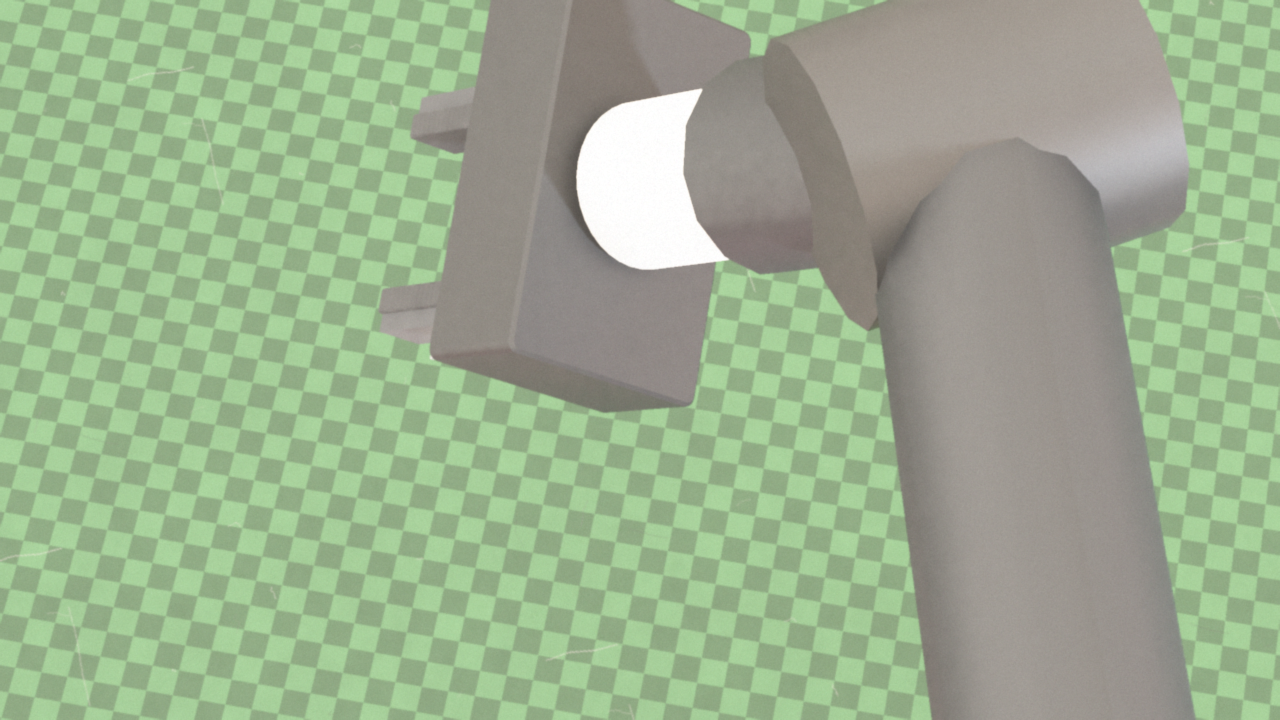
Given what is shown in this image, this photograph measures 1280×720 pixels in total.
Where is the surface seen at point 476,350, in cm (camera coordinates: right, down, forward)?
(-4.0, -0.2, 85.3)

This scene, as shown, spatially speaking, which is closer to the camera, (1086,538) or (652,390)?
(1086,538)

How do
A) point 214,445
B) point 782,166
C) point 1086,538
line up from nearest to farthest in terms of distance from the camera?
point 1086,538 → point 782,166 → point 214,445

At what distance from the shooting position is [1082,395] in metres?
0.709

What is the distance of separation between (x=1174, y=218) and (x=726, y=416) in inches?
52.04

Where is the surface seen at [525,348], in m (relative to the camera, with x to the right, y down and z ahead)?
(-0.028, -0.003, 0.844)

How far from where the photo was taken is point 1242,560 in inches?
80.79

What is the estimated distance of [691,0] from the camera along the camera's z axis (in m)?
2.217

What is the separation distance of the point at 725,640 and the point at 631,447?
0.442ft

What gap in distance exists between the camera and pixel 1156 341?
83.22 inches

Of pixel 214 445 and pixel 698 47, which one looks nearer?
pixel 698 47

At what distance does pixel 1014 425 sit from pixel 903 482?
32 millimetres

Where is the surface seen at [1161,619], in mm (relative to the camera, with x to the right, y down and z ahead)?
(103, 51, 688)

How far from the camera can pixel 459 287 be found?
0.864 m

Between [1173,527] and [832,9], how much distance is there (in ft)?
1.330

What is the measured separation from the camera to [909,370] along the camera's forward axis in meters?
0.726

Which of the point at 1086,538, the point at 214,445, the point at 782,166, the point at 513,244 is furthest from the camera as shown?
the point at 214,445

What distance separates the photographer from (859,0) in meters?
2.217

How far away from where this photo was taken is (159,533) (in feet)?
6.751

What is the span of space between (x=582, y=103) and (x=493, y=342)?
0.064 m

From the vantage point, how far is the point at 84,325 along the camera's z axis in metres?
2.116

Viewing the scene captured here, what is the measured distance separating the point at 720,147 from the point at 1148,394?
4.360ft
